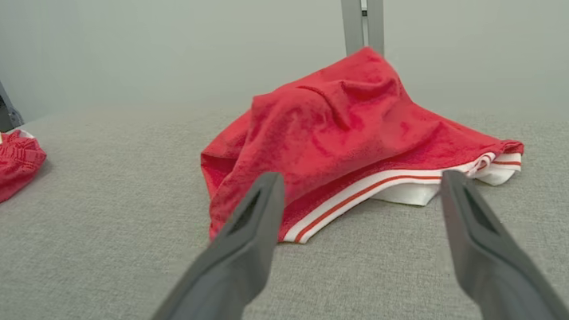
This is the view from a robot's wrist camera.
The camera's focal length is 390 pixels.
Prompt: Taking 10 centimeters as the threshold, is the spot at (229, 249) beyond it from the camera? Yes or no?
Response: No.

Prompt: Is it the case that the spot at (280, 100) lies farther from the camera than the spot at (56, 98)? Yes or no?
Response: No.

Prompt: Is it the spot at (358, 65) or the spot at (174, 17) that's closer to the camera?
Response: spot at (358, 65)

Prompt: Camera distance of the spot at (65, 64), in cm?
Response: 108.5

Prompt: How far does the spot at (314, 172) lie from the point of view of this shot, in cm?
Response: 27.0

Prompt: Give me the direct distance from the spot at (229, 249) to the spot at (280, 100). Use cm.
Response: 19.6

